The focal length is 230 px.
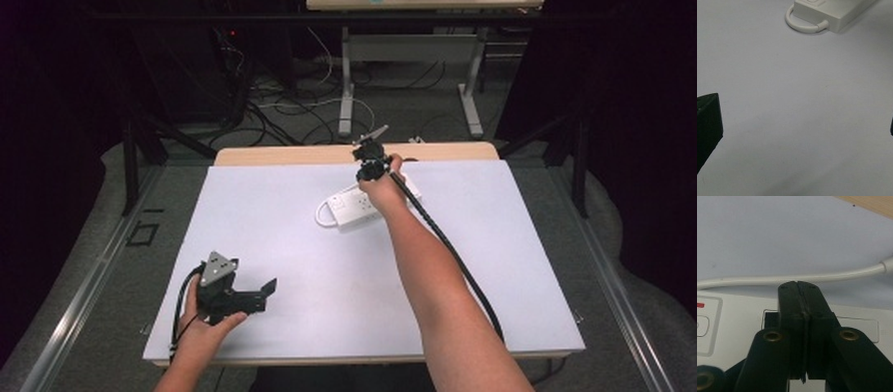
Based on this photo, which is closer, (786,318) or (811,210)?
(786,318)

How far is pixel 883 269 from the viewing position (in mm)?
164

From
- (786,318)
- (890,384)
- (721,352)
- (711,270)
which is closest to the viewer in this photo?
(890,384)

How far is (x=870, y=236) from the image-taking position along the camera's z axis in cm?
19.5

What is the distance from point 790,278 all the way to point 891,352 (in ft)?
0.264

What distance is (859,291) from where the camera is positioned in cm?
18.1

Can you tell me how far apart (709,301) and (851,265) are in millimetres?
113

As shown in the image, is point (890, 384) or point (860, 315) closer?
point (890, 384)

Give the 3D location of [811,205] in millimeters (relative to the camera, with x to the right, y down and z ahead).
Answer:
(15, -80, 204)

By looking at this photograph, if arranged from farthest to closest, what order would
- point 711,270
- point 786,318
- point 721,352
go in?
1. point 711,270
2. point 721,352
3. point 786,318

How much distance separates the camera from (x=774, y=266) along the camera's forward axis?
0.185 m

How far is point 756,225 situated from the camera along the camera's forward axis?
0.645ft

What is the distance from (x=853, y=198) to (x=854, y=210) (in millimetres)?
37

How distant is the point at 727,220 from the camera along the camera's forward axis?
0.648ft

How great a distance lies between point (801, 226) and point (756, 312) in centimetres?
9.2

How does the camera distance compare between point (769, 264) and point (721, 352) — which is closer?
point (721, 352)

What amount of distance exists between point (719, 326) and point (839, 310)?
0.259 feet

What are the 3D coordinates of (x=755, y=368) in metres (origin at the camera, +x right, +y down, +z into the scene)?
(-0.011, 0.020, 0.060)

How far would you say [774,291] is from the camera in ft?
0.589

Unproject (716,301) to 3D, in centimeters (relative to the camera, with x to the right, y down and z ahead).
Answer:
(-5.3, 0.5, 14.8)

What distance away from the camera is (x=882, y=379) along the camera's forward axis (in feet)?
0.189

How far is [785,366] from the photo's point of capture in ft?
0.200
